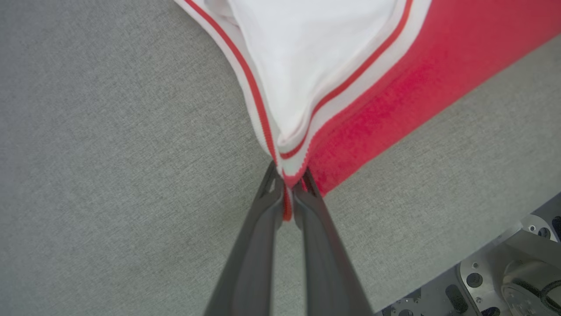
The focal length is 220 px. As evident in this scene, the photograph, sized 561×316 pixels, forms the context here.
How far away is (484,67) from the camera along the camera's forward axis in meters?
0.137

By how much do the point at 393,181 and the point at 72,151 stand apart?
241mm

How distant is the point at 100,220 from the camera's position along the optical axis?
6.28 inches

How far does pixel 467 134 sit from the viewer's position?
0.476 ft

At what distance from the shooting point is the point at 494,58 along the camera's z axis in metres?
0.136

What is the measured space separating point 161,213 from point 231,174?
61 millimetres

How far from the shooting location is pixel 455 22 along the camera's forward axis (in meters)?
0.132

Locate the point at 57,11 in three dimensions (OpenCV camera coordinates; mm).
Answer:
(-175, -109, 155)

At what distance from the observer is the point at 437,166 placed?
0.487 feet

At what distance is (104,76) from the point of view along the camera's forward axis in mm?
153

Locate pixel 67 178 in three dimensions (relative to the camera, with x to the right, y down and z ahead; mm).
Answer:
(-166, 23, 159)

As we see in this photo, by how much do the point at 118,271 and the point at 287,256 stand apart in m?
0.134

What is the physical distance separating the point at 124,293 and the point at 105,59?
7.14 inches

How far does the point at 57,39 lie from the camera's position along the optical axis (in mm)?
156

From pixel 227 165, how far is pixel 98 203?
106 mm

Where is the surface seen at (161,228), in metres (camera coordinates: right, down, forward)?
(-0.089, 0.059, 0.157)

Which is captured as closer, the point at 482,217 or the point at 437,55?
the point at 437,55

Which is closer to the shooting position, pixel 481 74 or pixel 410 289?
pixel 481 74

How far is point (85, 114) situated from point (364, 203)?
0.713 ft

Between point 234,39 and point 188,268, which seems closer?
point 234,39

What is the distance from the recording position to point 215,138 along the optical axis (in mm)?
150
